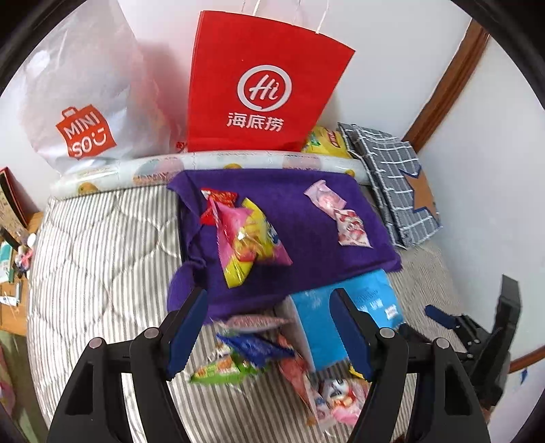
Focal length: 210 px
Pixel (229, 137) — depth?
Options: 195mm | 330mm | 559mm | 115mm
330mm
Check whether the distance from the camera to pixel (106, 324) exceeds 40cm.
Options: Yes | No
No
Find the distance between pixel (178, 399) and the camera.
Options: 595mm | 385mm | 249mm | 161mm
161mm
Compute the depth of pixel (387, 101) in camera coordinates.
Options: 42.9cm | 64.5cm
42.9cm
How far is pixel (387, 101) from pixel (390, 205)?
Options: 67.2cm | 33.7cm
33.7cm
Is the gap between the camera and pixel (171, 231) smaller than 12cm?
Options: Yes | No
No
